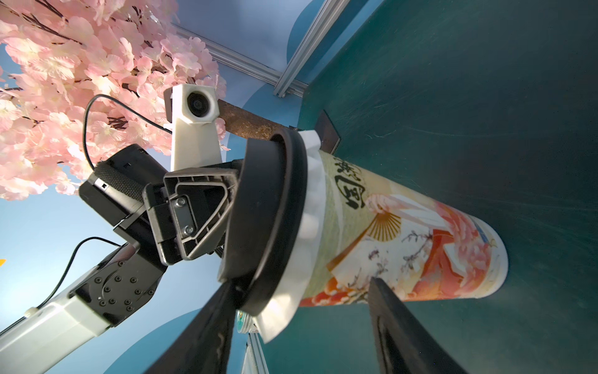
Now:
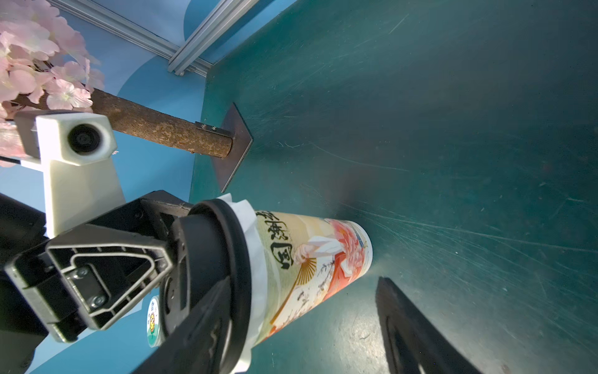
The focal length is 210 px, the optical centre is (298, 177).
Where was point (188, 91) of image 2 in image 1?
[288, 110]
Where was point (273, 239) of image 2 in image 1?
[339, 173]
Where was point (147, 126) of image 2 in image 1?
[251, 128]
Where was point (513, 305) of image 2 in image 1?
out of view
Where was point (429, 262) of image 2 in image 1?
out of view
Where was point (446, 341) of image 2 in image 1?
on the gripper
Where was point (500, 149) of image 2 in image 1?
out of view
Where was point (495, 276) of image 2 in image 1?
out of view
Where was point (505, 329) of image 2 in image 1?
out of view
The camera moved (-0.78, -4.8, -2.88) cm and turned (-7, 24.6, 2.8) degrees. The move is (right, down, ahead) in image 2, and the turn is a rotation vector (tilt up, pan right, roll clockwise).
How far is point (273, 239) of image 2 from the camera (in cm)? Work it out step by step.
Match in image 1: (339, 173)
Lens distortion: small
Corrected for the turn = (339, 173) rotated by (7, -24.6, -2.8) degrees = (246, 147)
Parallax in y = 147 - 239 = -92 px
Pixels from centre = 147 - 177 = -30 px
Depth = (focal length · move down - pixels from centre · move ahead) / parallax = (210 · (-4.8) - (-30) · (-2.88)) / (-92) = (-1008 - 86.4) / (-92) = -1094.4 / (-92) = 11.9 cm
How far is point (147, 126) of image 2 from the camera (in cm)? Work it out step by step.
Match in image 1: (251, 128)
Lens distortion: small
Corrected for the turn = (251, 128) rotated by (7, -24.6, -2.8) degrees = (129, 90)
Parallax in y = 90 - 126 = -36 px
Pixels from centre = 90 - 177 = -87 px
Depth = (focal length · move down - pixels from centre · move ahead) / parallax = (210 · (-4.8) - (-87) · (-2.88)) / (-36) = (-1008 - 250.56) / (-36) = -1258.56 / (-36) = 35.0 cm
